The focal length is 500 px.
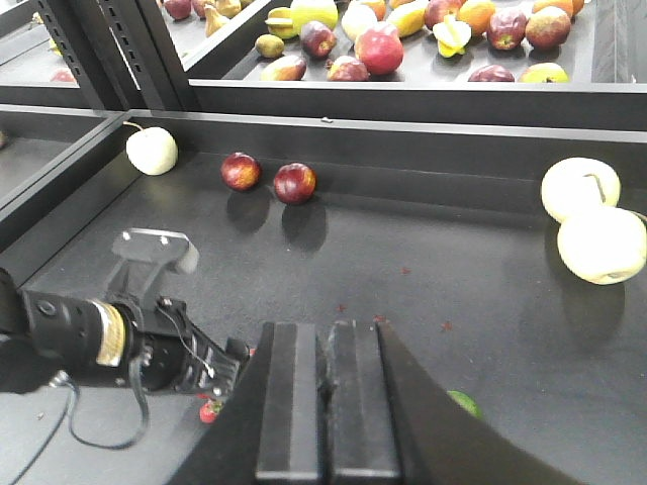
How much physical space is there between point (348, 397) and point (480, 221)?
1.998ft

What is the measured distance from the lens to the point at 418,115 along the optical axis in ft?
2.730

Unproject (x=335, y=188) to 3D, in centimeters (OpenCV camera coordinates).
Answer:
(1.9, -5.6, 77.6)

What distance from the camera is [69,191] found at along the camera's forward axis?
84.2 centimetres

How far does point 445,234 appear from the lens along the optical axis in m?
0.655

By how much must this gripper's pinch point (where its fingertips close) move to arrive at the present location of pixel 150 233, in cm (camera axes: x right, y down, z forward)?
(-14.9, -2.2, 31.1)

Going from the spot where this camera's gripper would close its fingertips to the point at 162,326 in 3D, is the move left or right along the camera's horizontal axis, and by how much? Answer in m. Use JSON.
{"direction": "left", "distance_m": 0.134}

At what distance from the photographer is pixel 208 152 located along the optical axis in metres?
0.932

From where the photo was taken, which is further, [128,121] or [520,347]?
[128,121]

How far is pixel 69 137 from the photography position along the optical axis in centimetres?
106.8

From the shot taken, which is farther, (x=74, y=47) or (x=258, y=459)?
(x=74, y=47)

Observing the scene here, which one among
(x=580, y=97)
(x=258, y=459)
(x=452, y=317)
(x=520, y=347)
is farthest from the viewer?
(x=580, y=97)

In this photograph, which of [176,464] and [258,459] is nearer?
[258,459]

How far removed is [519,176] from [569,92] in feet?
0.463

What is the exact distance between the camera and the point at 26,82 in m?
1.198

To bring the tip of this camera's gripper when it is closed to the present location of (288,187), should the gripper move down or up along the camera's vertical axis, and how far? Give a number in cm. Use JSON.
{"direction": "up", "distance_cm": 8.4}

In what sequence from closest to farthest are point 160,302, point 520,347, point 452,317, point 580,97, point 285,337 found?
point 285,337, point 160,302, point 520,347, point 452,317, point 580,97

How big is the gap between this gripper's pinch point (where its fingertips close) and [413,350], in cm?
43.5

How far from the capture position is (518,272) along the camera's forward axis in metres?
0.586

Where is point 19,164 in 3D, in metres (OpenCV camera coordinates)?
(-0.634, -0.126, 1.051)

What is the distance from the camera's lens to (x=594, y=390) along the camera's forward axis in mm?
463

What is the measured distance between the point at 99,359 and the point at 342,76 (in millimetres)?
696

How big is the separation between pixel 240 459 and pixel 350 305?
0.532 meters

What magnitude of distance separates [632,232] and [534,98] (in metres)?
0.304

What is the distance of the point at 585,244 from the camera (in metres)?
0.518

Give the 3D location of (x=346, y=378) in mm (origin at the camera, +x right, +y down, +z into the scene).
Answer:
(4, 29, 93)

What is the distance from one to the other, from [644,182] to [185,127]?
725 mm
